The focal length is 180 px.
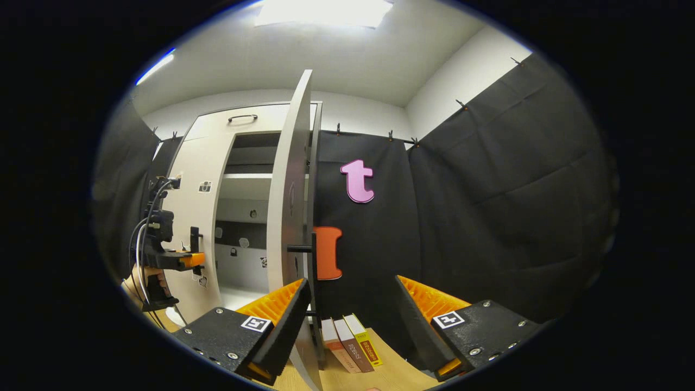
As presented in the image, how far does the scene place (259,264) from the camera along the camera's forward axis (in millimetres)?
603

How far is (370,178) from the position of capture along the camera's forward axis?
0.97 metres

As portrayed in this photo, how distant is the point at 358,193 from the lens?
927 millimetres

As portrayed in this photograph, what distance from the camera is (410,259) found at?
2.722ft

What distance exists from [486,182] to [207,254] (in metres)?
0.95

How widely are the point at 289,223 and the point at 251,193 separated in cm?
45.8

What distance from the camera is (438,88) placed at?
1168mm

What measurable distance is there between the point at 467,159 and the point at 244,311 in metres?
0.91

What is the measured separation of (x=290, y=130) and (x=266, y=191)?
1.363ft

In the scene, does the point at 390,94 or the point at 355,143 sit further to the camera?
the point at 390,94

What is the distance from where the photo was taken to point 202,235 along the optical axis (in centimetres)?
26.8

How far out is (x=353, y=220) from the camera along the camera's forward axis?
0.87 metres

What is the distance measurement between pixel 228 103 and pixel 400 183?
82.95 inches

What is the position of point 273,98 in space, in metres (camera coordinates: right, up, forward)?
(-0.843, 1.293, 1.512)

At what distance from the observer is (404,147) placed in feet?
3.54

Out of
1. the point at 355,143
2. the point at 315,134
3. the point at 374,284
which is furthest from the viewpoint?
the point at 355,143

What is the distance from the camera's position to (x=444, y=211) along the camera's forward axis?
2.573ft

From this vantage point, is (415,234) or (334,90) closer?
(415,234)

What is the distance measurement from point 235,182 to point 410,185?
88.8 centimetres

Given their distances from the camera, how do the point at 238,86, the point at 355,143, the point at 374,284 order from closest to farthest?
1. the point at 374,284
2. the point at 355,143
3. the point at 238,86

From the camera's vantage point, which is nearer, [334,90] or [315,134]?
[315,134]

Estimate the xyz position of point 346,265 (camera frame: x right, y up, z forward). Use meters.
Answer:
(-0.010, -0.361, 0.791)

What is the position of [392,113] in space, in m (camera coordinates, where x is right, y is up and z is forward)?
(0.514, 1.152, 1.778)
